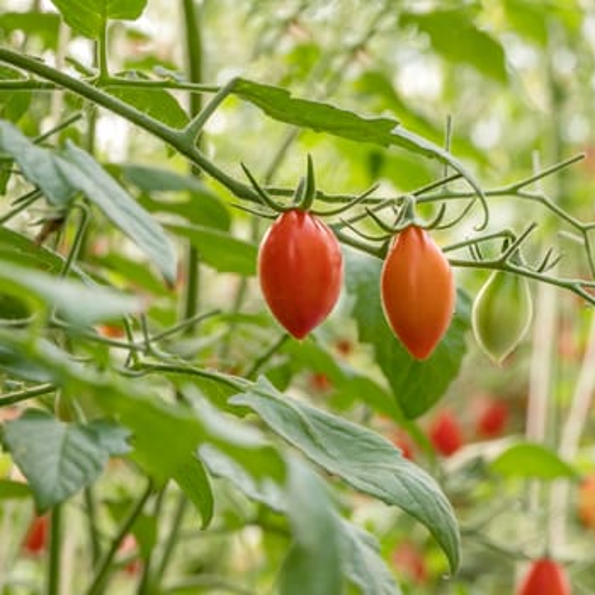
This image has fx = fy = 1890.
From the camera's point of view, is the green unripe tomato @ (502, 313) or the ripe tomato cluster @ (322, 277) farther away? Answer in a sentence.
The green unripe tomato lies farther out.
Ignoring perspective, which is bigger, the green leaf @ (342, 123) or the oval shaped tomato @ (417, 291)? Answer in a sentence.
The green leaf wins.
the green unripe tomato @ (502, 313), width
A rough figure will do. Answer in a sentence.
I'd put it at 21 millimetres.
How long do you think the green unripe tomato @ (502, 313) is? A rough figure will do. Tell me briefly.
Around 31 millimetres, longest side.
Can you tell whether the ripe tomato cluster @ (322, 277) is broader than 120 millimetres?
no
